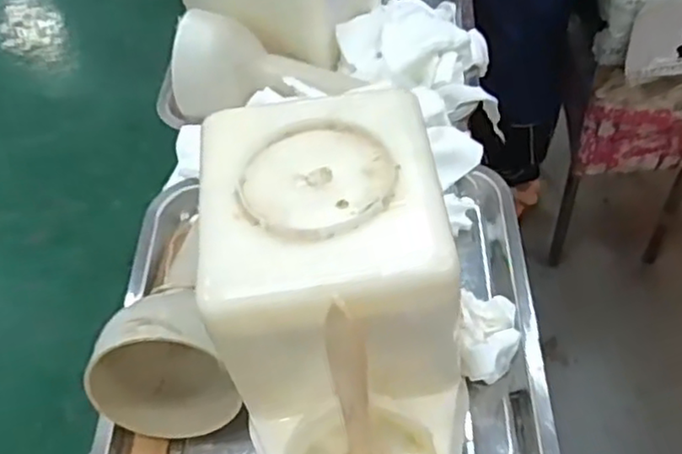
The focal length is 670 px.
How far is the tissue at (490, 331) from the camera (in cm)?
45.6
